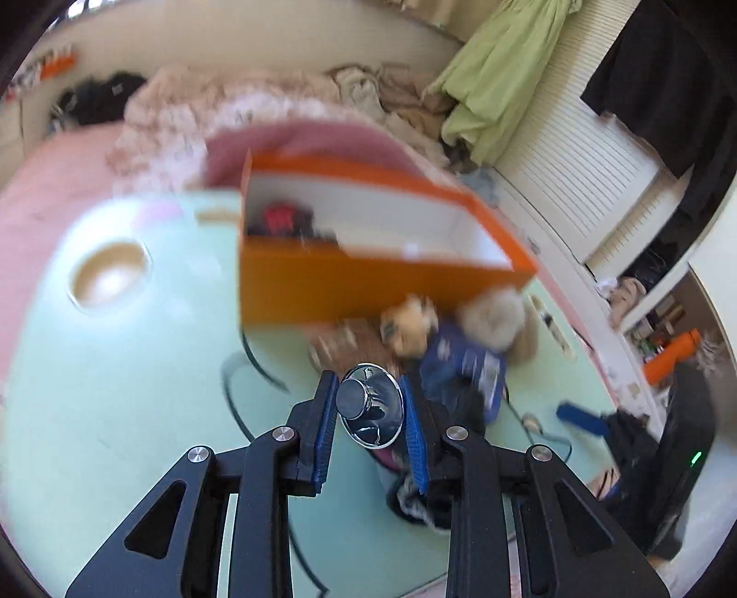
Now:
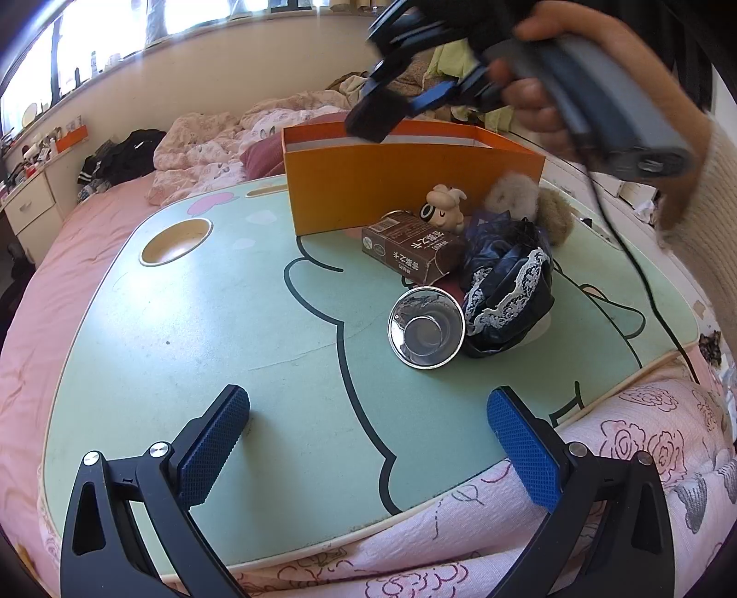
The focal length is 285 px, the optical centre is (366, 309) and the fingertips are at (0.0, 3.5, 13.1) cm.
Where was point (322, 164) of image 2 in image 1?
[277, 268]
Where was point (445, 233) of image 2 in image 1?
[400, 365]
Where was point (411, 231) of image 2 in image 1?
[365, 360]
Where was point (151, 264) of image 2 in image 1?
[79, 305]
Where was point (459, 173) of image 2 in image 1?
[436, 279]
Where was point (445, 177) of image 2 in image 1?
[419, 282]
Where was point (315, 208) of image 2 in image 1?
[265, 302]
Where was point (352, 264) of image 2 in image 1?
[297, 382]
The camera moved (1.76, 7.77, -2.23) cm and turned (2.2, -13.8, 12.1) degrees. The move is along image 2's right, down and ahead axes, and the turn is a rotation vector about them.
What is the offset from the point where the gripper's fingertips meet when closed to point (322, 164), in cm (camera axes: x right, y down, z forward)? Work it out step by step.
Match in image 1: (277, 268)
Lens distortion: too large to triangulate
Depth ≈ 16.2 cm
Right of the camera ≈ -2.8 cm
Down from the camera ≈ -9.2 cm
From the fingertips = (right, down, depth) - fingertips = (-2.8, -9.2, 16.2) - (0.0, 3.5, 13.1) = (-2.8, -12.7, 3.1) cm
Between the fingers? no
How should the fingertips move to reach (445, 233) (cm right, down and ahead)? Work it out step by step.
Match in image 1: (400, 365)
Lens distortion: small
Without the rotation = (400, 365) rotated by (-2.2, 13.8, -12.1) degrees = (487, 364)
Parallax in y = 364 - 233 = 131 px
Pixels from centre = 364 - 309 = 55 px
Depth = (focal length * move down - pixels from centre * move ahead) / parallax = (285 * 7.77 - 55 * (-2.23)) / 131 = (2214.45 - (-122.65)) / 131 = 2337.1 / 131 = 17.8 cm
Right of the camera ≈ 5.2 cm
Down from the camera ≈ -5.0 cm
From the fingertips = (right, down, depth) - fingertips = (5.2, -5.0, 17.8) - (0.0, 3.5, 13.1) = (5.2, -8.5, 4.7) cm
Between the fingers? no
